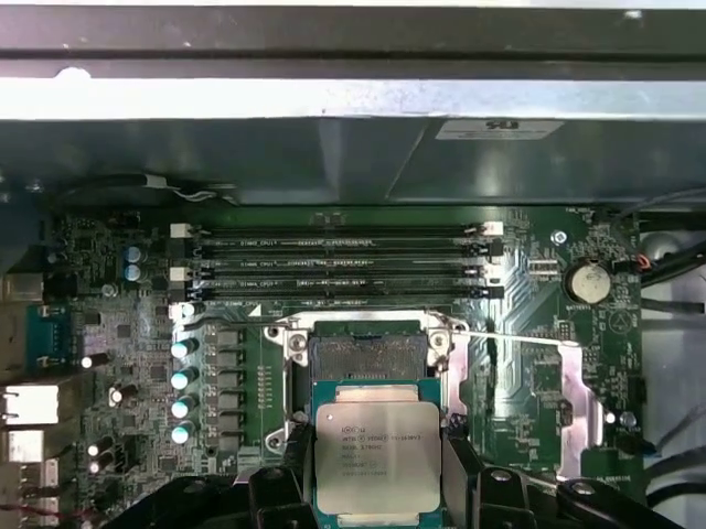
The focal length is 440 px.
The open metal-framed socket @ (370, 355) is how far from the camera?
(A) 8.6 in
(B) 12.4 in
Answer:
(A)
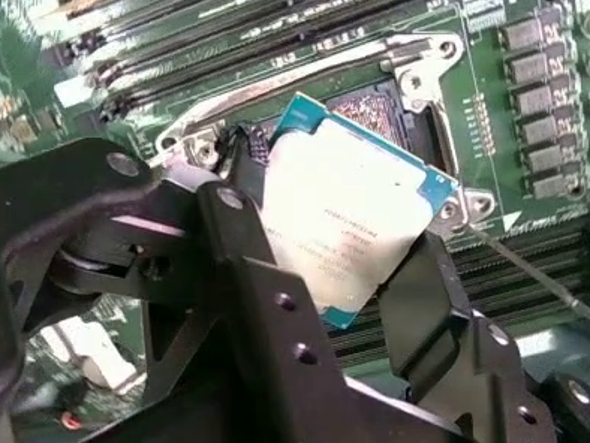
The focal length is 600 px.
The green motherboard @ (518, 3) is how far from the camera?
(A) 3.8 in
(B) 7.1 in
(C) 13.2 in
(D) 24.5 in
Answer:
(B)
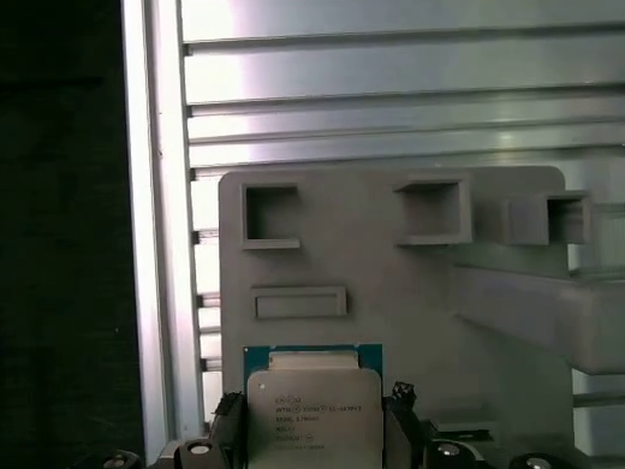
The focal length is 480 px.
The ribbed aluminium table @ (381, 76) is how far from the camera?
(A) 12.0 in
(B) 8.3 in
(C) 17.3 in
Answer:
(A)
